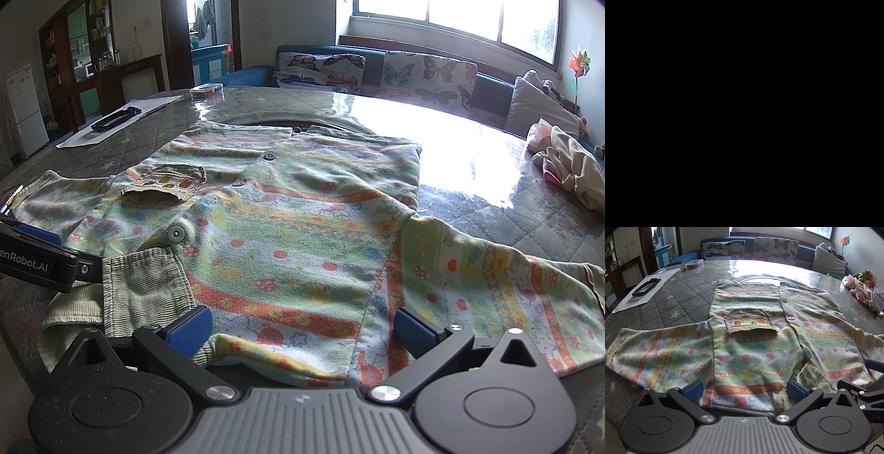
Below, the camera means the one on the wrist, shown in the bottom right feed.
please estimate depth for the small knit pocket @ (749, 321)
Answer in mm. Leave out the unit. 225
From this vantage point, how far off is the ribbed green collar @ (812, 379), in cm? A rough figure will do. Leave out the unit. 15
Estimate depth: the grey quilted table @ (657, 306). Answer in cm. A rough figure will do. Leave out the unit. 27
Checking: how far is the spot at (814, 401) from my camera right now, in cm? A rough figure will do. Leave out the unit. 7
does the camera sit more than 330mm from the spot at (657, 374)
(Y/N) N
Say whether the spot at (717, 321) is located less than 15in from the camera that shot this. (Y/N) Y
